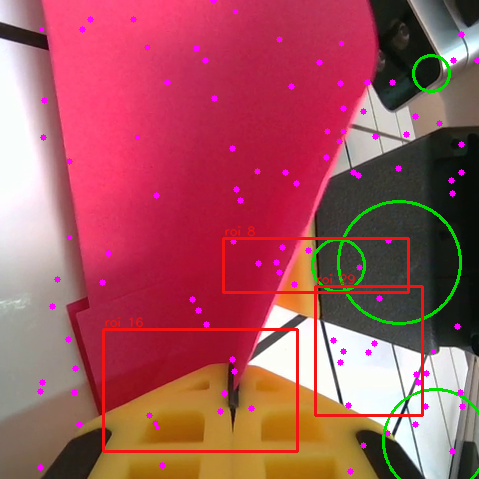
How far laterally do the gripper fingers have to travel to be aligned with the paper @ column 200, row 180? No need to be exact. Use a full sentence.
To be in line with the paper @ column 200, row 180, the fingertips should slide 1 centimeter to the left.
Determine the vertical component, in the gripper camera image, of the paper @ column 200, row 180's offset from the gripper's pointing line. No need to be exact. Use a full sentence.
The vertical component of the paper @ column 200, row 180's offset from the gripper axis, in the wrist image, is 4 centimeters up.
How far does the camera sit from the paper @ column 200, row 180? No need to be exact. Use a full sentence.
The paper @ column 200, row 180 is at a depth of 11 centimeters.
